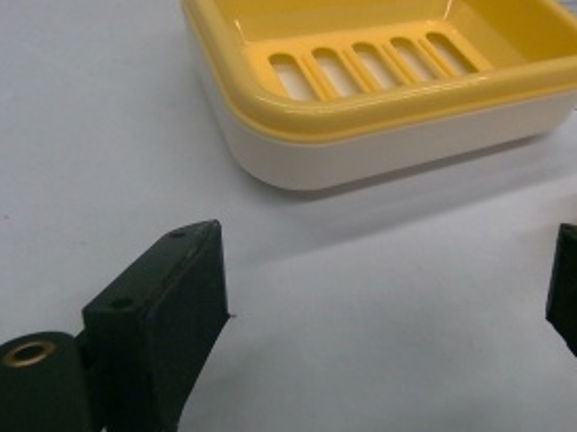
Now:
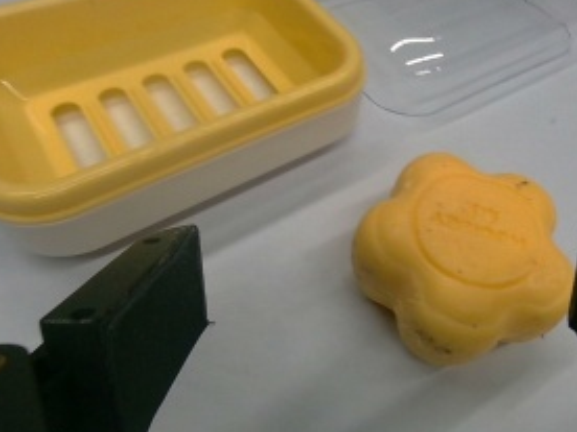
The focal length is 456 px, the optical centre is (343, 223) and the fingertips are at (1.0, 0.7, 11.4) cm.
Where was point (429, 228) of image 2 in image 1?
out of view
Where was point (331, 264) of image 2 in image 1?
[546, 251]
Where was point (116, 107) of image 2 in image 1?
[325, 66]
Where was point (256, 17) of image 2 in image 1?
[461, 5]
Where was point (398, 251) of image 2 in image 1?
out of view
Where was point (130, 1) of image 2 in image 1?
out of view
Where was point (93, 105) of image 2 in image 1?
[308, 59]
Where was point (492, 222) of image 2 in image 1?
out of view
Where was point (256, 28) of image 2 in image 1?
[459, 16]
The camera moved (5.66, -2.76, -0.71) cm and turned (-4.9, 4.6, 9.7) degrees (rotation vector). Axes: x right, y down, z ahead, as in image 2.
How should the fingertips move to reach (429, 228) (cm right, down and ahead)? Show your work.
In image 1: out of view, so can't triangulate
Estimated depth ≈ 12.5 cm
Right of the camera = (x - centre x) × depth / focal length = (429 - 343) × 12.5 / 456 = 2.4 cm
Down from the camera = (y - centre y) × depth / focal length = (228 - 223) × 12.5 / 456 = 0.1 cm
Offset = (right, down, depth) - fingertips = (2.4, 0.1, 12.5) - (1.0, 0.7, 11.4) = (1.4, -0.6, 1.1) cm
Between the fingers? maybe
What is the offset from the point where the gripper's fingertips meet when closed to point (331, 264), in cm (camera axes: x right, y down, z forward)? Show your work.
In image 1: (546, 251)
Lens distortion: small
Without the rotation = (546, 251) rotated by (4.9, -4.6, -9.7) degrees = (502, 181)
Shift in x = 502 - 331 = 171 px
Pixels from centre = 502 - 343 = 159 px
Depth = (focal length × move right - pixels from centre × move ahead) / shift = (456 × 5.66 - 159 × (-0.71)) / 171 = (2580.96 - (-112.89)) / 171 = 2693.85 / 171 = 15.8 cm
Right of the camera = (x - centre x) × depth / focal length = (331 - 343) × 15.8 / 456 = -0.4 cm
Down from the camera = (y - centre y) × depth / focal length = (264 - 223) × 15.8 / 456 = 1.4 cm
Offset = (right, down, depth) - fingertips = (-0.4, 1.4, 15.8) - (1.0, 0.7, 11.4) = (-1.4, 0.7, 4.4) cm
Between the fingers? no
